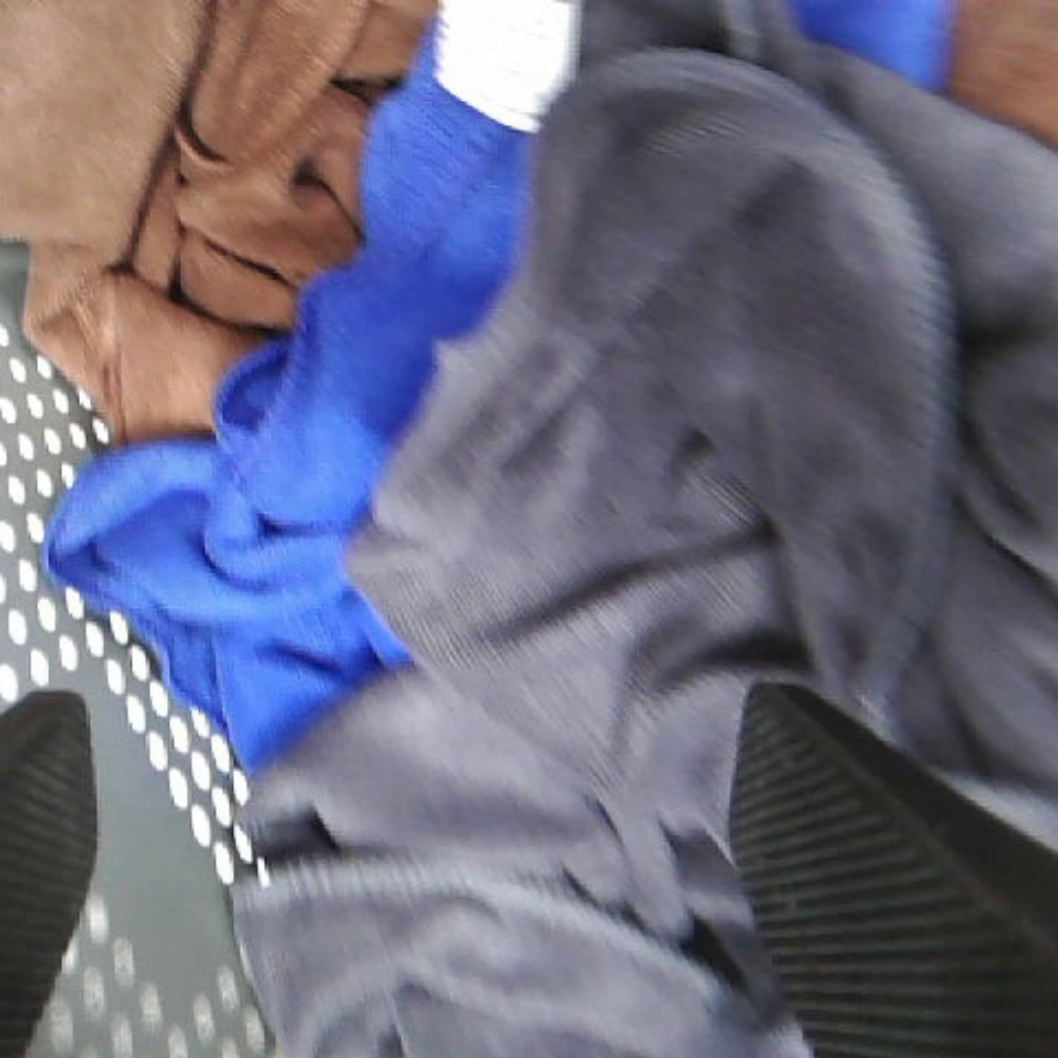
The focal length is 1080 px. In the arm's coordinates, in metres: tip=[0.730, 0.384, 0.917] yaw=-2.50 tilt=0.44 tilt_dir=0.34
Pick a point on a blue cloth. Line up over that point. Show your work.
Blue cloth: pixel (210, 541)
Going straight down, the gripper lands at: (651, 495)
Offset right in the image: about -0.099 m
Offset up in the image: about -0.017 m
Image right, in the arm's axes = (cos(yaw), sin(yaw)) = (cos(-2.50), sin(-2.50)) = (-0.801, -0.598)
Image up, in the arm's axes = (-sin(yaw), cos(yaw)) = (0.598, -0.801)
Move = offset right * image right + offset up * image up = -0.099 * (-0.801, -0.598) + (-0.017) * (0.598, -0.801) = (0.069, 0.073) m
New position = tip + move = (0.730, 0.384) + (0.069, 0.073) = (0.799, 0.457) m
Length of the move = sqrt(0.069^2 + 0.073^2) = 0.100 m
Lined up already (within 0.02 m)? 0.100 >= 0.02, so no
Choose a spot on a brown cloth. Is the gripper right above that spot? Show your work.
Brown cloth: pixel (166, 144)
Going straight down, the gripper lands at: (651, 495)
Offset right in the image: about -0.115 m
Offset up in the image: about 0.075 m
Image right, in the arm's axes = (cos(yaw), sin(yaw)) = (cos(-2.50), sin(-2.50)) = (-0.801, -0.598)
Image up, in the arm's axes = (-sin(yaw), cos(yaw)) = (0.598, -0.801)
Move = offset right * image right + offset up * image up = -0.115 * (-0.801, -0.598) + 0.075 * (0.598, -0.801) = (0.137, 0.009) m
New position = tip + move = (0.730, 0.384) + (0.137, 0.009) = (0.867, 0.393) m
Length of the move = sqrt(0.137^2 + 0.009^2) = 0.137 m
Lined up (within 0.02 m)? 0.137 >= 0.02, so no
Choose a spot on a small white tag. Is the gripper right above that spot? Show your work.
Small white tag: pixel (505, 54)
Going straight down, the gripper lands at: (651, 495)
Offset right in the image: about -0.028 m
Offset up in the image: about 0.090 m
Image right, in the arm's axes = (cos(yaw), sin(yaw)) = (cos(-2.50), sin(-2.50)) = (-0.801, -0.598)
Image up, in the arm's axes = (-sin(yaw), cos(yaw)) = (0.598, -0.801)
Move = offset right * image right + offset up * image up = -0.028 * (-0.801, -0.598) + 0.090 * (0.598, -0.801) = (0.076, -0.055) m
New position = tip + move = (0.730, 0.384) + (0.076, -0.055) = (0.806, 0.329) m
Length of the move = sqrt(0.076^2 + (-0.055)^2) = 0.094 m
Lined up (within 0.02 m)? 0.094 >= 0.02, so no
